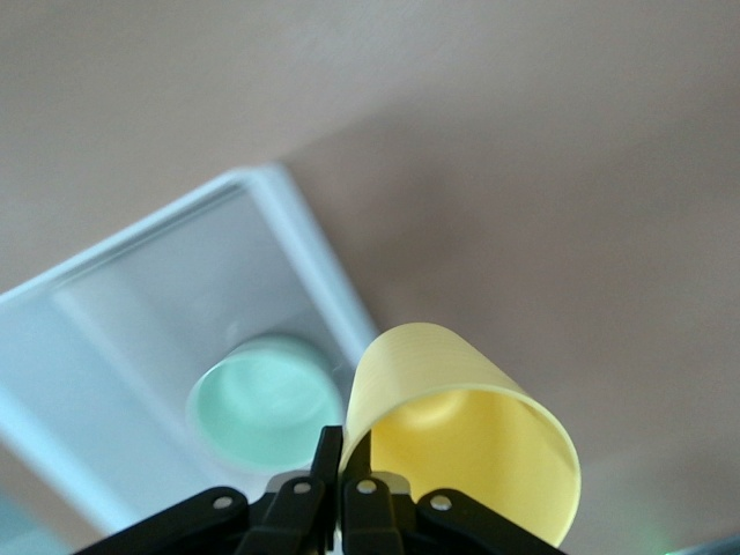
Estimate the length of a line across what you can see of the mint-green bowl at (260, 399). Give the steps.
Actual size ≈ 13.6 cm
Edges: (223, 459), (313, 347)
Size in the image = √((313 − 223)² + (459 − 347)²) = 144 px
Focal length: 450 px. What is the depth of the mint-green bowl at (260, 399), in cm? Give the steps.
Depth = focal length × actual size ÷ size in the image = 450 × 13.6 ÷ 144 = 42.5 cm
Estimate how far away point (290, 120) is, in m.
0.321
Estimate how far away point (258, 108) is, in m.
0.317
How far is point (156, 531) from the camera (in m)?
0.098
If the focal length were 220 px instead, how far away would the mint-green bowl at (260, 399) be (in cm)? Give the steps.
Depth = focal length × actual size ÷ size in the image = 220 × 13.6 ÷ 144 = 20.8 cm
